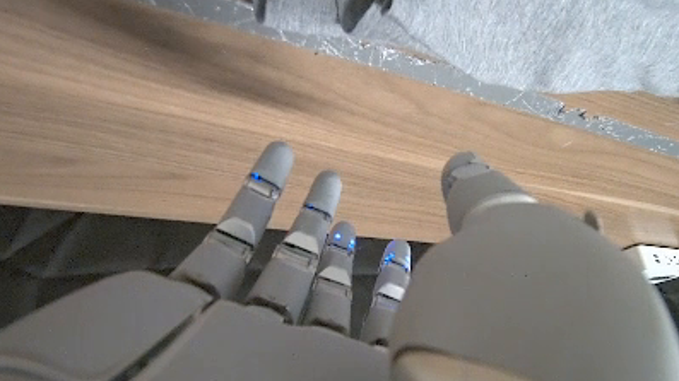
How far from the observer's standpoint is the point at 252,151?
324mm

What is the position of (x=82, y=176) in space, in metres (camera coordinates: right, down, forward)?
(-0.217, -0.009, 0.338)

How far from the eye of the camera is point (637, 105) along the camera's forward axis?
309 millimetres

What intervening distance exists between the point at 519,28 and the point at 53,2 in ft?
0.787

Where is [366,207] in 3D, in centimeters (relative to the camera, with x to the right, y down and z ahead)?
(3.2, 1.9, 42.9)

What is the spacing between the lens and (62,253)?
0.365 meters

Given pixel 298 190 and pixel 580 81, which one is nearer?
pixel 580 81

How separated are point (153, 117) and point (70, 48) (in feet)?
0.197

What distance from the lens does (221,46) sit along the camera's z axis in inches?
9.38

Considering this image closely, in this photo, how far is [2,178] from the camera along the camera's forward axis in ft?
1.089

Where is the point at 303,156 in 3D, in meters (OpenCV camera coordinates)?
(-0.030, -0.026, 0.335)

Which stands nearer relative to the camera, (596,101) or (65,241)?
(596,101)

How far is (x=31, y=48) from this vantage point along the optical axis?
0.762 ft

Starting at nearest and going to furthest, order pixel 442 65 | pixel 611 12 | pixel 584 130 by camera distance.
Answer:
pixel 611 12, pixel 442 65, pixel 584 130

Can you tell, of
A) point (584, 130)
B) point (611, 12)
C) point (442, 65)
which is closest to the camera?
point (611, 12)

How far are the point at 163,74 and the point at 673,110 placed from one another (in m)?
0.401

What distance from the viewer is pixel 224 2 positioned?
214 millimetres

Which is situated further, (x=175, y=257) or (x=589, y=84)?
(x=175, y=257)

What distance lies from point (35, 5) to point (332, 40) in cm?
15.2

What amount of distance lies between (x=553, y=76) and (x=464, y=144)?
113mm

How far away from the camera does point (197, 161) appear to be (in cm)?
33.1

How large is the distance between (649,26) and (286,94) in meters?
0.215

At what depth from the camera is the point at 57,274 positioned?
355 millimetres
